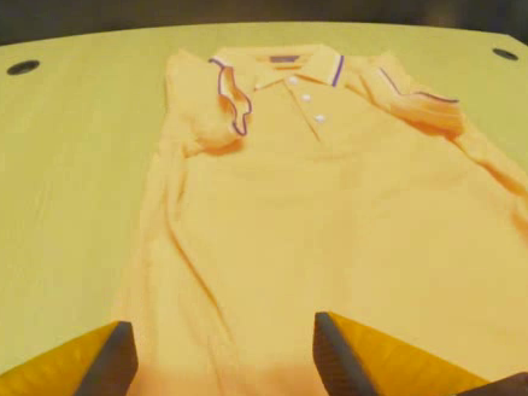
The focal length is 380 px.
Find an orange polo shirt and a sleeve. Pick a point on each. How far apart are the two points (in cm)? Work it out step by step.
Orange polo shirt: pixel (338, 201), depth ≈ 28.0 cm
Sleeve: pixel (209, 104), depth ≈ 38.8 cm
Gap in the image plane ≈ 14.0 cm
Depth gap = 38.8 − 28.0 = 10.8 cm
Straight-line distance = √(gap in the image plane² + depth gap²) = √(14.0² + 10.8²) = 17.7 cm
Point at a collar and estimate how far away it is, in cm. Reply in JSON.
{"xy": [316, 62], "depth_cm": 48.6}
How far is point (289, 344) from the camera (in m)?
0.19
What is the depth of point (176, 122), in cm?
37.3
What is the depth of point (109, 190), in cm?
31.1
